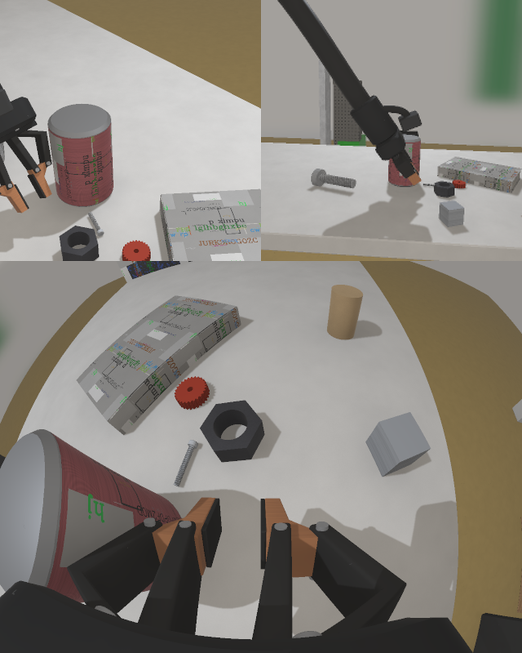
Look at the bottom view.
> What planar move lines the claw up with the nut, no forward motion?
Left: 13 mm, up: 44 mm.
> Suppose you drive the end effector forward by 34 mm. Would you still come up short of the bolt?
Yep.
> Would a move to the left bring the gripper in line with the gear?
Yep.
> Which is nearer the gripper, the cube or the book?
The cube.
> aim check on the bolt, tolerance 37 mm
Nope.
